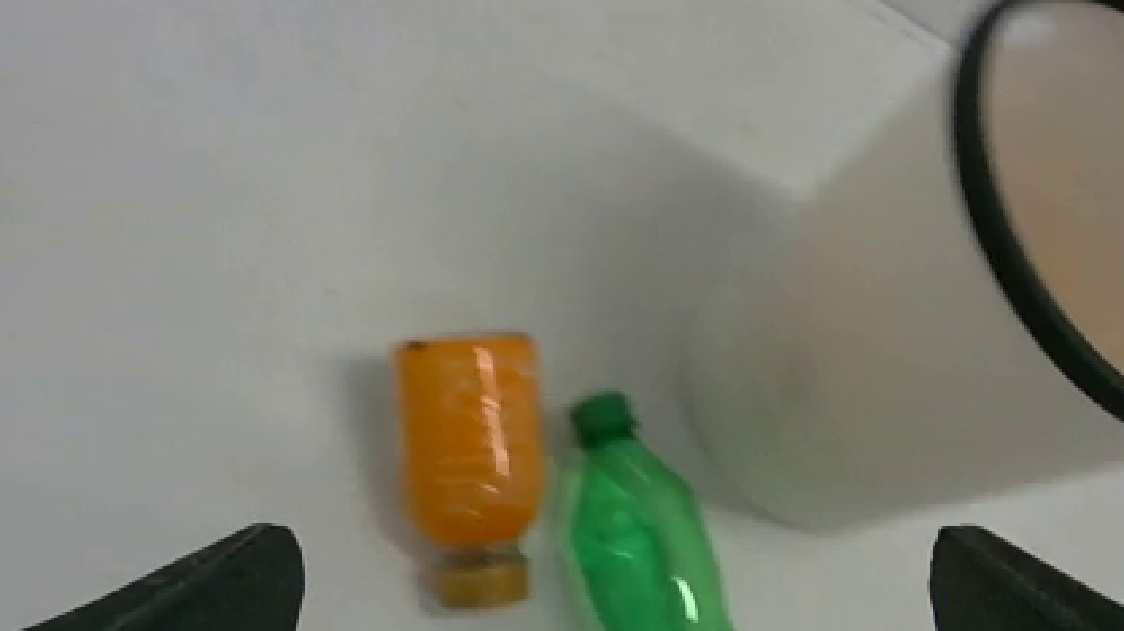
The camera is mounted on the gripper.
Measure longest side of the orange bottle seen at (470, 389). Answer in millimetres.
113mm
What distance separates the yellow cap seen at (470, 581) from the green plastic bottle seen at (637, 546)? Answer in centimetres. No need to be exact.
8cm
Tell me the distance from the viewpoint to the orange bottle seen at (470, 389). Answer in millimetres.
436mm
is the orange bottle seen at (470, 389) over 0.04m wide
yep
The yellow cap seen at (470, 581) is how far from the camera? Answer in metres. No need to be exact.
0.44m
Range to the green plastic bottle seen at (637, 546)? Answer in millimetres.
478mm
